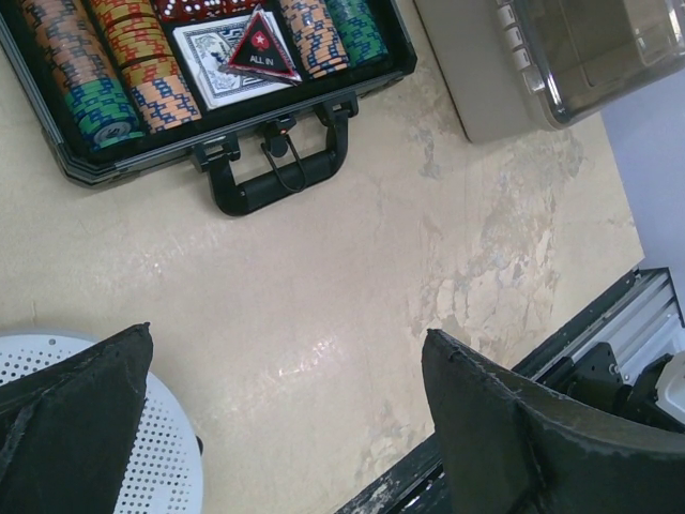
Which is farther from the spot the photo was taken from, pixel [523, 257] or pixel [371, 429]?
Pixel [523, 257]
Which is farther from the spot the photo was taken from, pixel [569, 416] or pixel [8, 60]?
Pixel [8, 60]
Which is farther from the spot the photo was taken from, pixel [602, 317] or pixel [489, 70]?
Pixel [602, 317]
